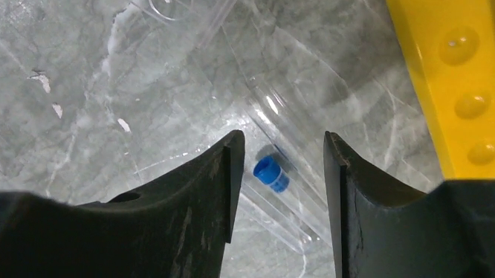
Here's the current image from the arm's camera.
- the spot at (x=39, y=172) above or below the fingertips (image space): Below.
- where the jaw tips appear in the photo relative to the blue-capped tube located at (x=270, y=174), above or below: Above.
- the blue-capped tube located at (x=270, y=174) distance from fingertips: 33 mm.
